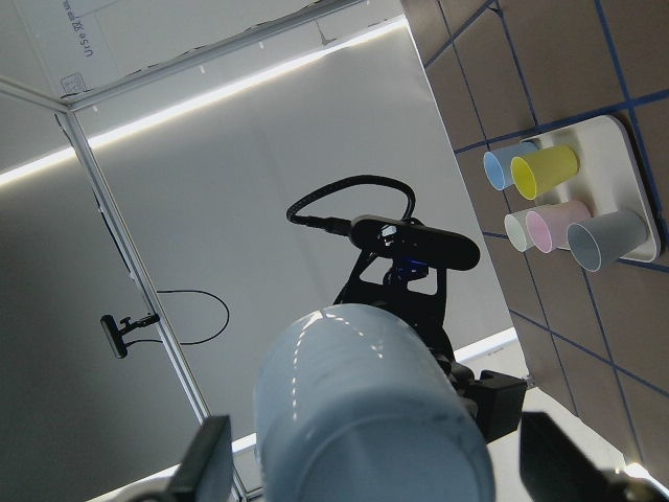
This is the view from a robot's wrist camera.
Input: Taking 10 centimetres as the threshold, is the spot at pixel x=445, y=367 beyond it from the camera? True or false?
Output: True
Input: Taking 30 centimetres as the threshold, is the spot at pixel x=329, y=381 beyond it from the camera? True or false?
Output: False
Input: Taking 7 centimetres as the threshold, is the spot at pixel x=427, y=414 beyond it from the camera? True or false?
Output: True
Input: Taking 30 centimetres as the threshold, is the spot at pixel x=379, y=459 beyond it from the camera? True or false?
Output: False
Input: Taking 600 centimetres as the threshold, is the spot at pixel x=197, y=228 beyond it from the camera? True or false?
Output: False
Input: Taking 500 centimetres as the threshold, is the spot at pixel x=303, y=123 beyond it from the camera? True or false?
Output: False
